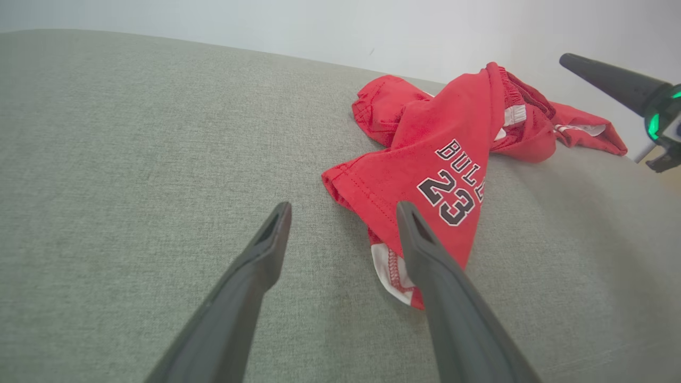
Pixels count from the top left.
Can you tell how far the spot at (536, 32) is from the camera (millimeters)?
About 621 mm
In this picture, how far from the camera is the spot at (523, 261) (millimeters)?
About 203 mm
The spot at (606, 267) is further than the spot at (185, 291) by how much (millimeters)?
About 83 mm
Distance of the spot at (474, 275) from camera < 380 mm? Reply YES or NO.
YES
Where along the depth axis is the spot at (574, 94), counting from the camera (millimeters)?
About 765 mm
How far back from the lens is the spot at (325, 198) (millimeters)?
About 194 mm
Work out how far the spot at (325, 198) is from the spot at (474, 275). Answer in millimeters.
About 124 mm
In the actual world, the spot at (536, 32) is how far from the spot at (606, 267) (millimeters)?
About 685 mm
